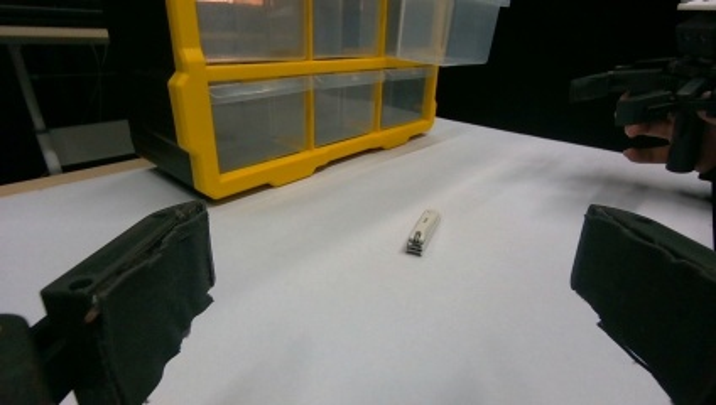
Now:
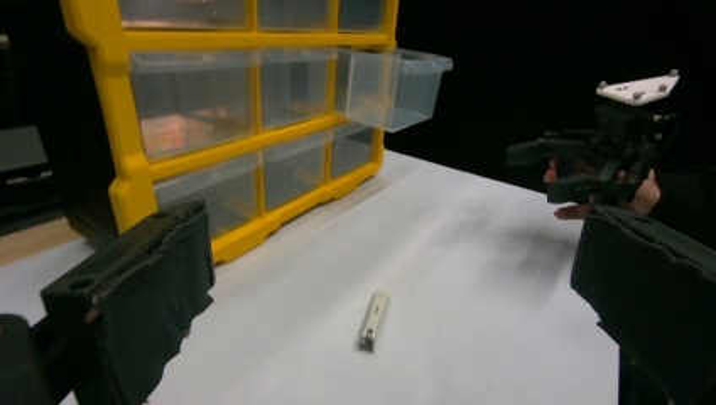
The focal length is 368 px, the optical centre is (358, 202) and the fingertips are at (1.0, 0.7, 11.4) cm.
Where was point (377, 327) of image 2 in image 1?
[426, 233]
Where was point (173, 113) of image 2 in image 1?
[230, 24]
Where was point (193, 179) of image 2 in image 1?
[245, 89]
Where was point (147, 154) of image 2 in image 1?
[204, 53]
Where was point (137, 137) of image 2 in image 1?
[196, 31]
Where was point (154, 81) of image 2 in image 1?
out of view
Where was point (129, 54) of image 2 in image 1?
out of view
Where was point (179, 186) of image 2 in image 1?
[233, 92]
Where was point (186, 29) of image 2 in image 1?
out of view
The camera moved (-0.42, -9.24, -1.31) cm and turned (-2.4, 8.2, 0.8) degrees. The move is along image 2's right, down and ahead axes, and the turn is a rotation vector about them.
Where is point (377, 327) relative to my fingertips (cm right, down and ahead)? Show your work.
In image 1: (426, 233)
Lens distortion: small
Corrected for the turn = (426, 233) rotated by (2.4, -8.2, -0.8) degrees = (373, 217)
Shift in y = 217 - 327 = -110 px
Pixels from centre = 217 - 202 = 15 px
Depth = (focal length * move down - pixels from centre * move ahead) / shift = (368 * (-9.24) - 15 * (-1.31)) / (-110) = (-3400.32 - (-19.65)) / (-110) = -3380.67 / (-110) = 30.7 cm
Right of the camera = (x - centre x) * depth / focal length = (377 - 358) * 30.7 / 368 = 1.6 cm
Down from the camera = (y - centre y) * depth / focal length = (327 - 202) * 30.7 / 368 = 10.4 cm
From the fingertips = (right, down, depth) - fingertips = (1.6, 10.4, 30.7) - (1.0, 0.7, 11.4) = (0.6, 9.7, 19.3) cm
Would closing now pinch that exact spot? no
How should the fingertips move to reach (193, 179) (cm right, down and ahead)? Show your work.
In image 1: (245, 89)
Lens distortion: small
Corrected for the turn = (245, 89) rotated by (2.4, -8.2, -0.8) degrees = (180, 67)
Shift in y = 67 - 179 = -112 px
Pixels from centre = 67 - 202 = -135 px
Depth = (focal length * move down - pixels from centre * move ahead) / shift = (368 * (-9.24) - (-135) * (-1.31)) / (-112) = (-3400.32 - 176.85) / (-112) = -3577.17 / (-112) = 31.9 cm
Right of the camera = (x - centre x) * depth / focal length = (193 - 358) * 31.9 / 368 = -14.3 cm
Down from the camera = (y - centre y) * depth / focal length = (179 - 202) * 31.9 / 368 = -2.0 cm
From the fingertips = (right, down, depth) - fingertips = (-14.3, -2.0, 31.9) - (1.0, 0.7, 11.4) = (-15.3, -2.7, 20.5) cm
Would closing now pinch that exact spot? no
